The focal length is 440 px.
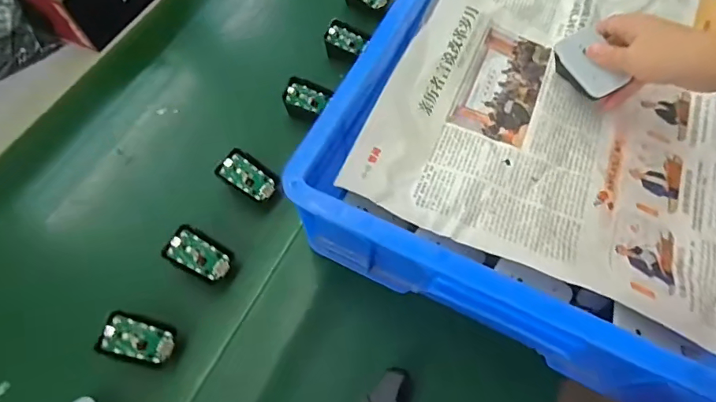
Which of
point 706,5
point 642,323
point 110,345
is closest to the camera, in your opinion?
point 642,323

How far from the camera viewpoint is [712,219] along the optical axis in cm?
40.1

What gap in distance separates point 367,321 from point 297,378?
85 millimetres

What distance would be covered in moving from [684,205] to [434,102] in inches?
9.55

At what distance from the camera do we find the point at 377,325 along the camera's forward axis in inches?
17.40

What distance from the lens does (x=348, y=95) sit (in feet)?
1.30

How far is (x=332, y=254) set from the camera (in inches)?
17.57

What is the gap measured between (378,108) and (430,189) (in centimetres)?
9.2

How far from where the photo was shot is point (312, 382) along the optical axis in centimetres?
42.0

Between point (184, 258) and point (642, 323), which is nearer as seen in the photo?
point (642, 323)

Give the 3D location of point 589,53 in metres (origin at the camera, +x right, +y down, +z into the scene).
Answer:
(0.220, -0.141, 0.425)

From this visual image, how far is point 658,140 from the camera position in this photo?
439mm

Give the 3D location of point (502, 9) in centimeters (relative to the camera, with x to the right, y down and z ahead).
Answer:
(16.1, -21.4, 49.1)

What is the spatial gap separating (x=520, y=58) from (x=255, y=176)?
0.32 m

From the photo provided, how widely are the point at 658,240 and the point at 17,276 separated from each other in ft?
2.85

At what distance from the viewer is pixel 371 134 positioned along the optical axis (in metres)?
0.41

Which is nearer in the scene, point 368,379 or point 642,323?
point 642,323

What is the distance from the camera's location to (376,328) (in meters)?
0.44

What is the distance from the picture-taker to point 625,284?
0.37 m

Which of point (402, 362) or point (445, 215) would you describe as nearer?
point (445, 215)

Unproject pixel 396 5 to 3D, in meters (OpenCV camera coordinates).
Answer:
(0.038, -0.199, 0.443)

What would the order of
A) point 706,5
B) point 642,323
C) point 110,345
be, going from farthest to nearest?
point 706,5, point 110,345, point 642,323

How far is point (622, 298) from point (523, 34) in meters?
0.29
